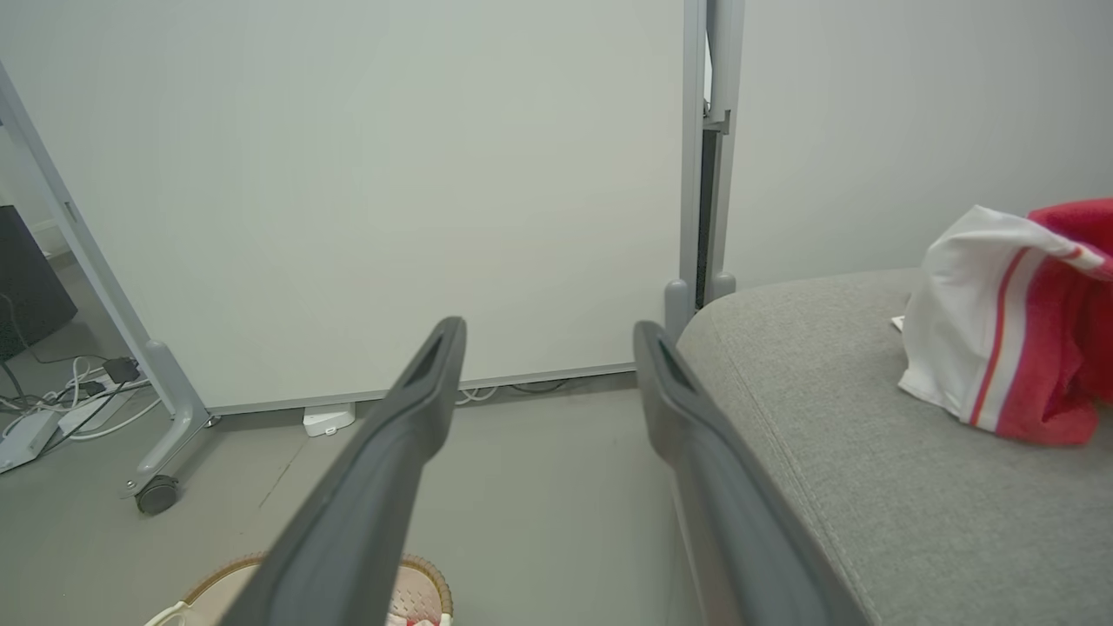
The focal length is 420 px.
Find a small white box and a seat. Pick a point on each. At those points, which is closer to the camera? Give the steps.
Small white box: at (326, 418), depth ~ 84.1 cm
Seat: at (956, 516), depth ~ 20.0 cm
Comparison: 20.0 < 84.1
Closer to the camera: seat
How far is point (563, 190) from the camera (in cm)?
64.8
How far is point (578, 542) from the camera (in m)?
0.589
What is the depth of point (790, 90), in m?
0.588
